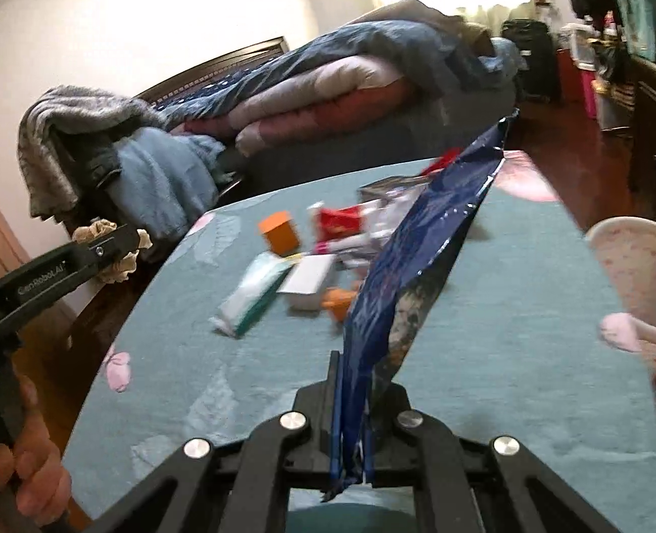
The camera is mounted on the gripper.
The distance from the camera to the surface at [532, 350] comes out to 16.6 cm.
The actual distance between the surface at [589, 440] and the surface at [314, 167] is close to 79.2 cm.
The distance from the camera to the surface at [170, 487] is 4.8 cm.
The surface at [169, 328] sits 33.7 cm from the camera.
